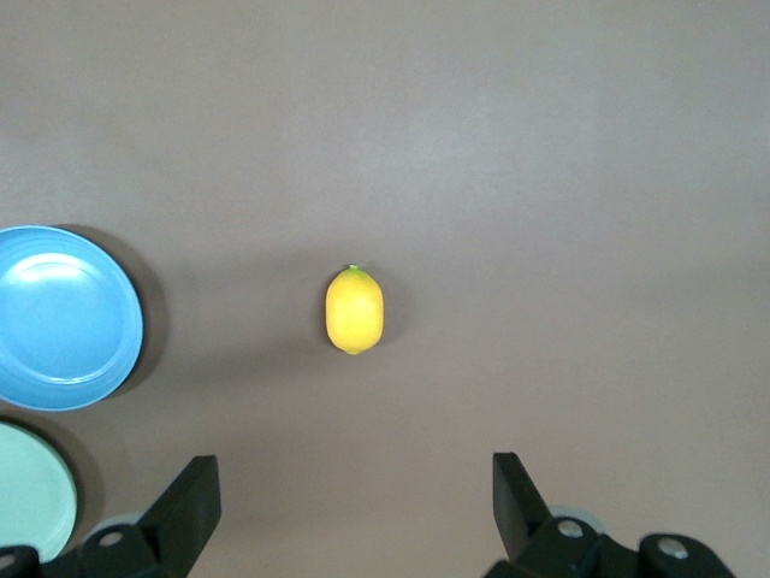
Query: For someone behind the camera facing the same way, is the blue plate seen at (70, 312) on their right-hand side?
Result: no
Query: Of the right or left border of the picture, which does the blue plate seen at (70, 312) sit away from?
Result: right
